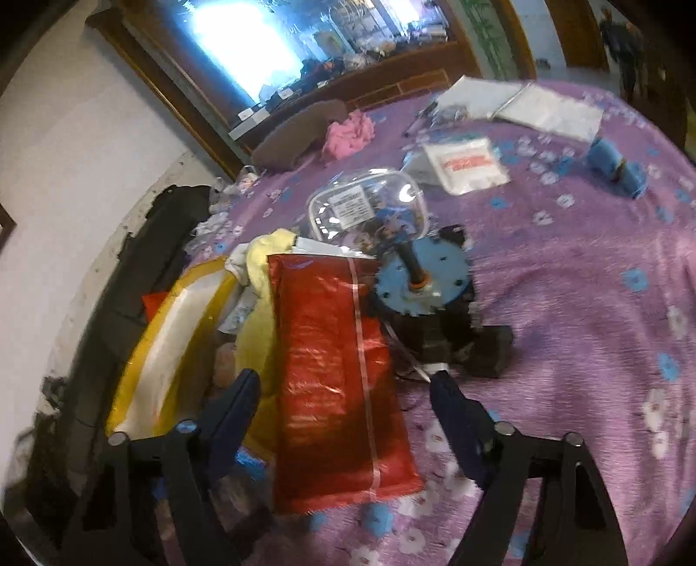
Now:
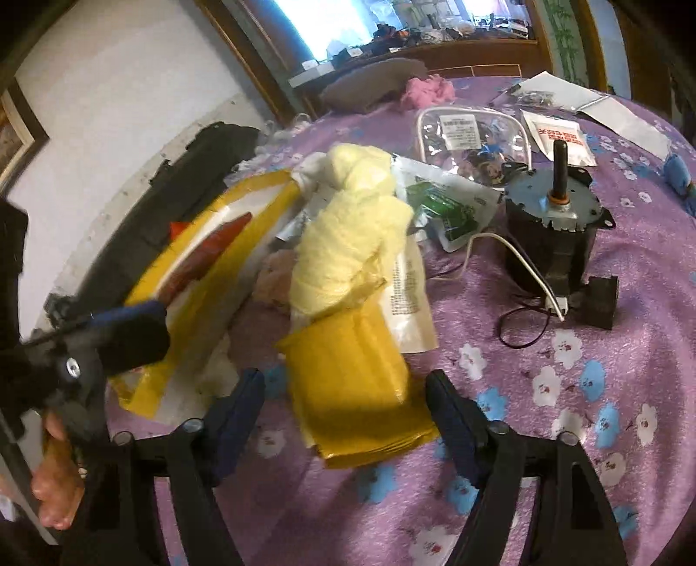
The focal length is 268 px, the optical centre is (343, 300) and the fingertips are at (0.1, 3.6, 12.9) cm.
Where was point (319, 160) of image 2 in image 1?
[244, 251]
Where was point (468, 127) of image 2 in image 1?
[357, 200]
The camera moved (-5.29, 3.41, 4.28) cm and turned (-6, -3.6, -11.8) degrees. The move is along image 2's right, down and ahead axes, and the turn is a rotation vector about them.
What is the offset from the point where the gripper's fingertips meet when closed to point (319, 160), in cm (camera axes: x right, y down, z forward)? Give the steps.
Same point in image 1: (244, 251)
Lens distortion: too large to triangulate
Depth ≈ 23.1 cm
Right of the camera ≈ -2.3 cm
Down from the camera ≈ -13.4 cm
From the fingertips = (right, down, depth) - fingertips = (-2.3, -13.4, 23.1) - (0.1, 3.6, 12.9) = (-2.4, -17.0, 10.2) cm
Between the fingers? no
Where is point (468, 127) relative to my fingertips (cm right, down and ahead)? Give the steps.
Same point in image 1: (357, 200)
Lens distortion: too large to triangulate
Depth ≈ 16.3 cm
Right of the camera ≈ 10.0 cm
Down from the camera ≈ -13.8 cm
From the fingertips = (right, down, depth) - fingertips = (10.0, -13.8, 16.3) - (0.1, 3.6, 12.9) = (9.9, -17.4, 3.4) cm
Between the fingers? no
